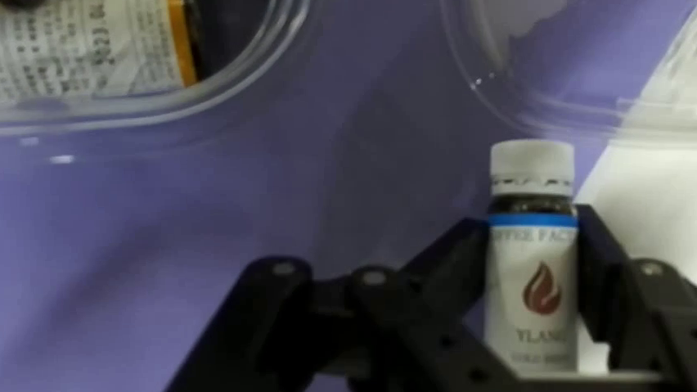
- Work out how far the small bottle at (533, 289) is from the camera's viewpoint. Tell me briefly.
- Depth: 0.143 m.
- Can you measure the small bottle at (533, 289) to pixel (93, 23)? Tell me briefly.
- About 0.115 m apart.
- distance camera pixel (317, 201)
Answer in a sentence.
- That's 0.162 m.
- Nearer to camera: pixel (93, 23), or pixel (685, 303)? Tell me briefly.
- Pixel (685, 303).
